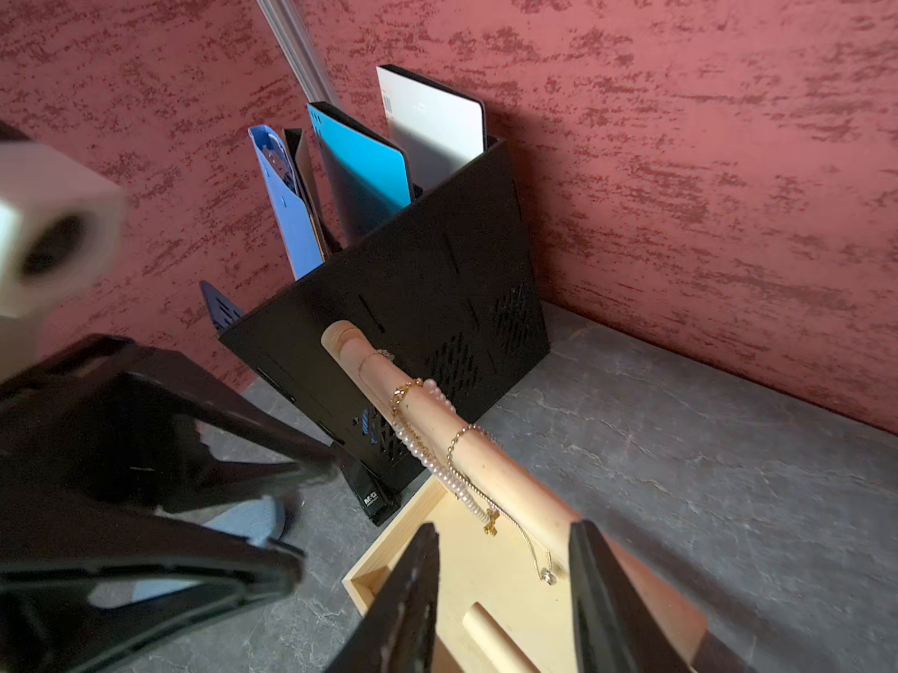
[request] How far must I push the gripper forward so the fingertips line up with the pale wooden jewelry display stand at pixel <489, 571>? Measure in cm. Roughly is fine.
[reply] The pale wooden jewelry display stand at pixel <489, 571>: 17 cm.
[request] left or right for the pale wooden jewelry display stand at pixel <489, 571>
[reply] Confirmed: left.
